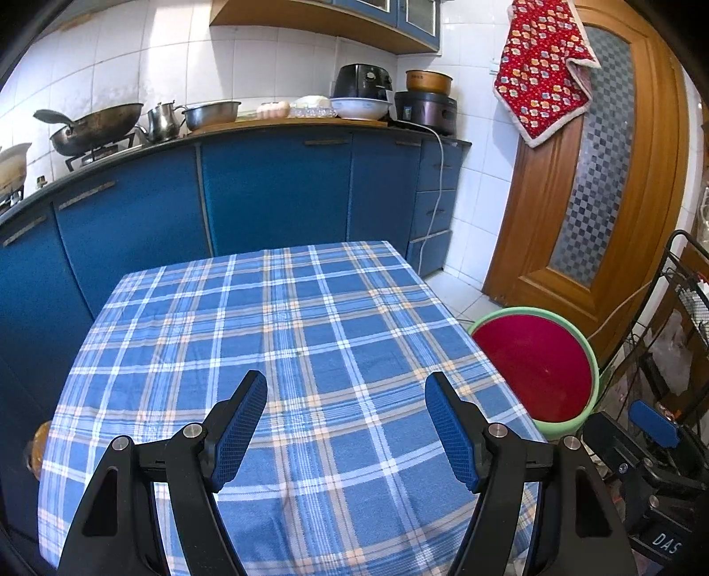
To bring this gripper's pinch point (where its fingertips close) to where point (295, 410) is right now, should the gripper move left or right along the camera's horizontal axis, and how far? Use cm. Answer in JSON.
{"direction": "left", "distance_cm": 5.0}

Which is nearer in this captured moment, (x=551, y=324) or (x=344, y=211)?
(x=551, y=324)

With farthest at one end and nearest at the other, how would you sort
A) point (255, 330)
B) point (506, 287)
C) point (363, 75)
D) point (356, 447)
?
point (506, 287) > point (363, 75) > point (255, 330) > point (356, 447)

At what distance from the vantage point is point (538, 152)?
0.849 meters

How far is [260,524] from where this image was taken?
15.1 cm

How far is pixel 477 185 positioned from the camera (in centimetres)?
121.6

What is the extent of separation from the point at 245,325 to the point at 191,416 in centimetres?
14.2

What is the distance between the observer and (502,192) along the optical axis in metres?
1.131

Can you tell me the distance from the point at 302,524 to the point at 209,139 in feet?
2.302

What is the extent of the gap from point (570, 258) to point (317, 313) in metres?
1.241

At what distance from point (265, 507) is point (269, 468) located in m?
0.036

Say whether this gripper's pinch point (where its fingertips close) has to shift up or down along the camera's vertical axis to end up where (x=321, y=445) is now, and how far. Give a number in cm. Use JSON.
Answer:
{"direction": "down", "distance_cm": 8.9}

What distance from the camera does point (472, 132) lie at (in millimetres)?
1092

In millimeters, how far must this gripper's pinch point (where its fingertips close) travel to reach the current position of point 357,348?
183

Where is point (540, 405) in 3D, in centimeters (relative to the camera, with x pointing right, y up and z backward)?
(39.0, -20.9, -42.6)

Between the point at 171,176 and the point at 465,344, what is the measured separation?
666 mm

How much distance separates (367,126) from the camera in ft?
2.441

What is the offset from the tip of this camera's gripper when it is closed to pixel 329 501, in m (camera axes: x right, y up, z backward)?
(-0.015, -0.121, -0.042)

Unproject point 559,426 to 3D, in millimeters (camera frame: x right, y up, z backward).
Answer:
(256, -151, -232)

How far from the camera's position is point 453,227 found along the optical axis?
143.2 centimetres

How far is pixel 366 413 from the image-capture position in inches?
9.53

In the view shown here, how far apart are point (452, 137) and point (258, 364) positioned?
1370 mm

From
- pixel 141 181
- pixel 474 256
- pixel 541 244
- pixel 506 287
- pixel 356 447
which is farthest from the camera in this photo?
pixel 474 256

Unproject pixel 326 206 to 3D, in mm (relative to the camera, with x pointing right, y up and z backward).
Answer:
(-70, 305, -826)

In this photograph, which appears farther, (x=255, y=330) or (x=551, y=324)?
(x=551, y=324)

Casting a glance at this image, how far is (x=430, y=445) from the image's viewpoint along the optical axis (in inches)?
8.44

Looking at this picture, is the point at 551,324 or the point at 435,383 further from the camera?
the point at 551,324
